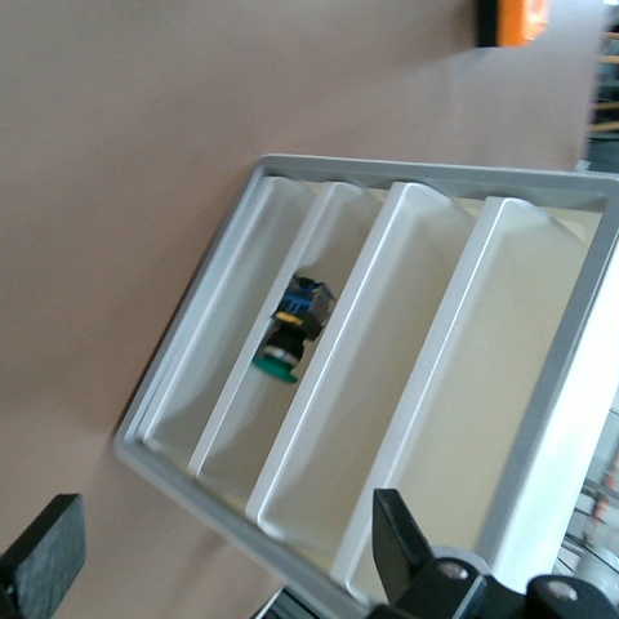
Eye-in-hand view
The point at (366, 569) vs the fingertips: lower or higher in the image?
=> Lower
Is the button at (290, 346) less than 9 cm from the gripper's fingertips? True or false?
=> False
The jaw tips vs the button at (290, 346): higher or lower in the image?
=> Lower
